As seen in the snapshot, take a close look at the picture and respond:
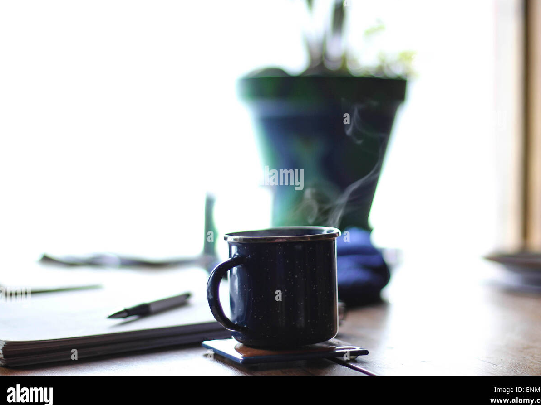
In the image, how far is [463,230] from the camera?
2.43m

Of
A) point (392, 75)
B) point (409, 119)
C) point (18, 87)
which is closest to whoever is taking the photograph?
point (392, 75)

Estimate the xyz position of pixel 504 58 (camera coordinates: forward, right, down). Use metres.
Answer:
(2.32, 1.02, -0.63)

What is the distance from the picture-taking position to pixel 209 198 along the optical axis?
3.34 ft

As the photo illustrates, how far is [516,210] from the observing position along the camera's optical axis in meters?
2.37

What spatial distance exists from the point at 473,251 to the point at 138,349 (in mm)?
1241

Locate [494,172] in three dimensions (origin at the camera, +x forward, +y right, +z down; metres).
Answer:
(2.40, 1.02, -0.14)

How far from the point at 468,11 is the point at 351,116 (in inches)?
73.5

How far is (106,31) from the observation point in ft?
5.76

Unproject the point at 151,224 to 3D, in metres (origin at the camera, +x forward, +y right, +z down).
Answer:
(1.85, -0.41, 0.08)

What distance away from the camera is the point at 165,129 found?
1.83 metres

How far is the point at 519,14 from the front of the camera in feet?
7.43

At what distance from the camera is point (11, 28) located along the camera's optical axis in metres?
1.66

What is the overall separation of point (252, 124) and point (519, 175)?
192 centimetres

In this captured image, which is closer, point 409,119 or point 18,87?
point 18,87

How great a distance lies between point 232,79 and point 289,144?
0.14 meters

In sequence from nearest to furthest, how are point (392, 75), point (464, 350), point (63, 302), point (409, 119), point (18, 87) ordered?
point (464, 350), point (63, 302), point (392, 75), point (18, 87), point (409, 119)

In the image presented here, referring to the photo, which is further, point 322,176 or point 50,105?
point 50,105

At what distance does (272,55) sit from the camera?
180 centimetres

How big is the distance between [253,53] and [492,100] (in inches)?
47.0

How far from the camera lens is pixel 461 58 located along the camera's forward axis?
2.32 meters

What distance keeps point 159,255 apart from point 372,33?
2.25 feet

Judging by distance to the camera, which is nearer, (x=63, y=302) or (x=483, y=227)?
(x=63, y=302)
